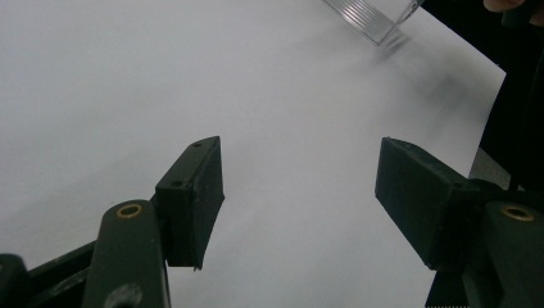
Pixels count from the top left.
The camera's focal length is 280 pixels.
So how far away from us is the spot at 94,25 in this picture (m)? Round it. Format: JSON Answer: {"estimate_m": 0.21}
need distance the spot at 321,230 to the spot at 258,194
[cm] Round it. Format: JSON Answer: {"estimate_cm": 5}
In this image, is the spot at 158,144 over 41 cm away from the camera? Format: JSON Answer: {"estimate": false}
